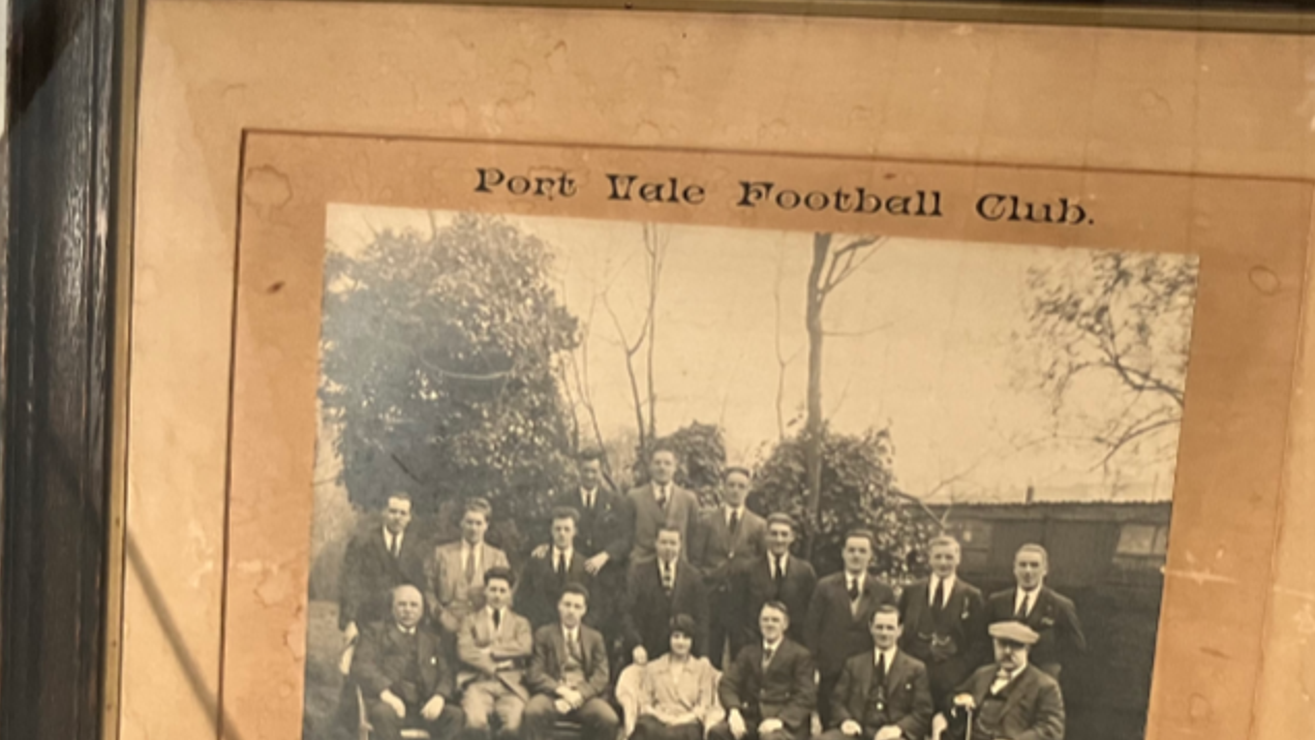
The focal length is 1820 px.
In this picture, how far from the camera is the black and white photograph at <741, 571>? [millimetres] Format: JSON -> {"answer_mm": 600}
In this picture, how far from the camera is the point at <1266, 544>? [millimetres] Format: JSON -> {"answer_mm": 567}
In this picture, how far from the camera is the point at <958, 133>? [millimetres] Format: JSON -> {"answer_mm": 569}
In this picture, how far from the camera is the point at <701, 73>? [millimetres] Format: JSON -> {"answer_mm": 581}
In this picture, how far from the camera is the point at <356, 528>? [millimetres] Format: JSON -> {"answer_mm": 620}
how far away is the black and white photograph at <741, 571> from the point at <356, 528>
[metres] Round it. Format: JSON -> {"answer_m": 0.13}
